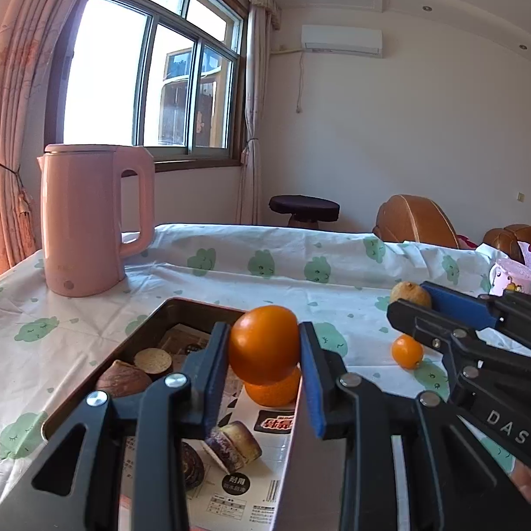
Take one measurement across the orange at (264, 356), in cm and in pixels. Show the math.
Physical size ≈ 3.5 cm
Edges: (264, 306), (264, 385)
Size in pixels = 385 − 306 = 79 px
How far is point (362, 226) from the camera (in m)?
2.459
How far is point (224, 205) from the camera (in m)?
2.211
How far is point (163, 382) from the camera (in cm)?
7.5
